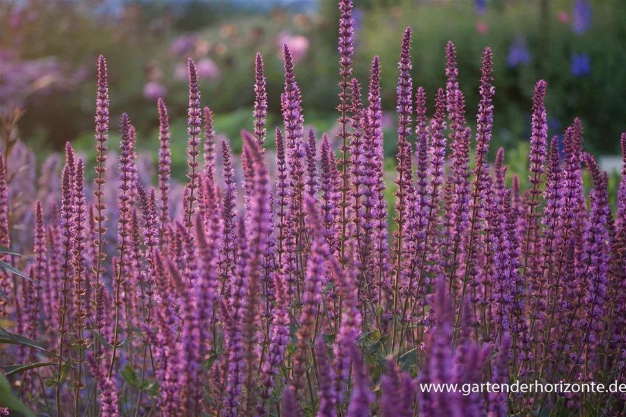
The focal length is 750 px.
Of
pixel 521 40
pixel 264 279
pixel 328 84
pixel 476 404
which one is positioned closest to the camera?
pixel 476 404

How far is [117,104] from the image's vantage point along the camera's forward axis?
1664 centimetres

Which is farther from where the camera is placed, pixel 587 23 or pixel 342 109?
pixel 587 23

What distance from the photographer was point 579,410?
3807mm

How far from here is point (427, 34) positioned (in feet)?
49.6

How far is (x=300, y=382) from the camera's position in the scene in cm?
273

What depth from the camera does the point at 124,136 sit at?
3.29m

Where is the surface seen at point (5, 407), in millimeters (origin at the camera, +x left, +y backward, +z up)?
(1380, -3342, -890)

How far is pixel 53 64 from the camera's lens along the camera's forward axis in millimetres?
14555

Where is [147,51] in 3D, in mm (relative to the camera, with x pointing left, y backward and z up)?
(4426, -19922, 4188)

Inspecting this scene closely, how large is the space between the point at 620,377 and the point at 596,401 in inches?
10.6

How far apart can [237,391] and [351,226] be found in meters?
1.42

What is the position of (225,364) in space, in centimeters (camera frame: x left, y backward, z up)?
(32, -271, -57)

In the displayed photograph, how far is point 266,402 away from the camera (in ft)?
11.0

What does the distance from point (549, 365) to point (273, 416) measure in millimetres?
1506

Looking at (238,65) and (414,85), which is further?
(238,65)

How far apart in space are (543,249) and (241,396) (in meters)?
1.92

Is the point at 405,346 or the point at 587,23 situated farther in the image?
the point at 587,23

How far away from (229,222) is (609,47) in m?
12.2

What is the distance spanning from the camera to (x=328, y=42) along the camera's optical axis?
2170 centimetres

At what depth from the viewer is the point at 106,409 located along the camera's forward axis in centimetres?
295

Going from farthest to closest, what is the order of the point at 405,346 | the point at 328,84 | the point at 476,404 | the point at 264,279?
the point at 328,84, the point at 405,346, the point at 264,279, the point at 476,404

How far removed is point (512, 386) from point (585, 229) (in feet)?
3.22
